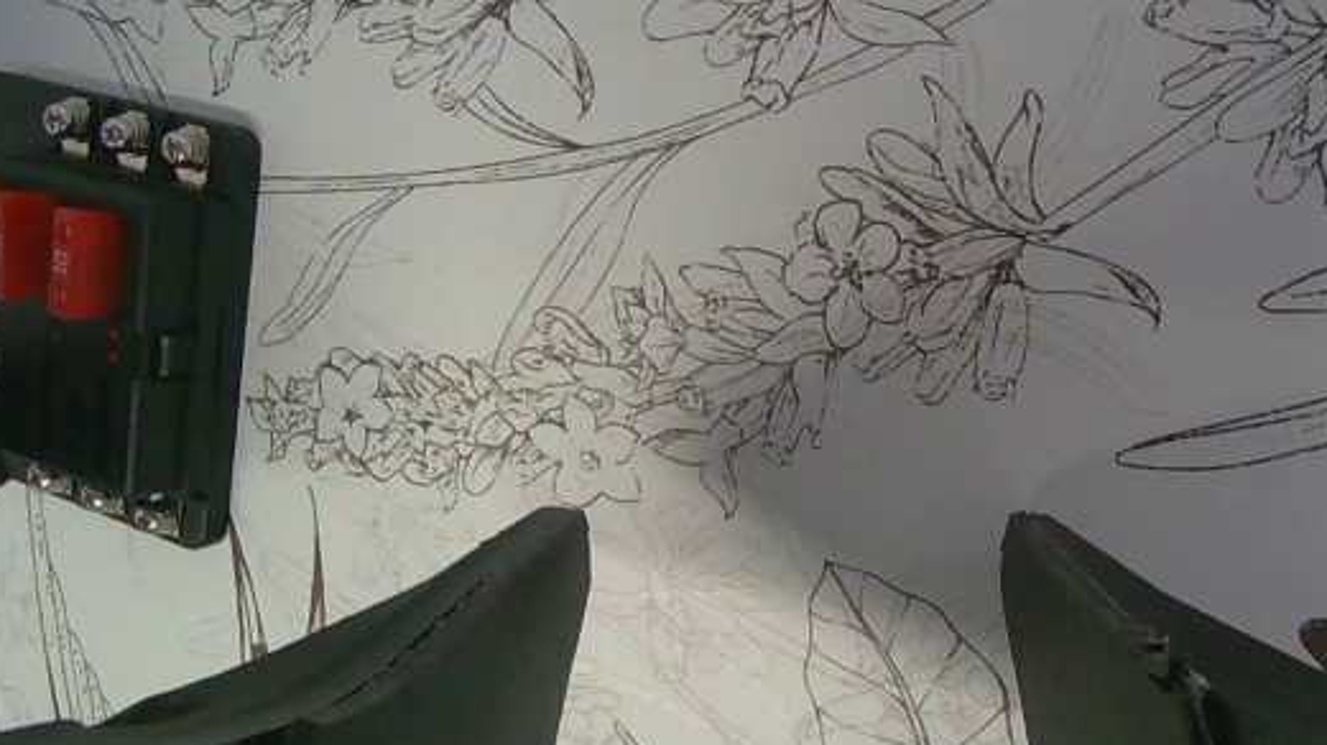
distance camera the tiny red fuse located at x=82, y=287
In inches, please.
about 6.7 inches
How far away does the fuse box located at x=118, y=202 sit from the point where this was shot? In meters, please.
about 0.176 meters
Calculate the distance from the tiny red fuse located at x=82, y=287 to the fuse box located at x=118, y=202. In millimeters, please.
about 17 millimeters
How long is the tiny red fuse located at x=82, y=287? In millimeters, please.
about 19 millimeters
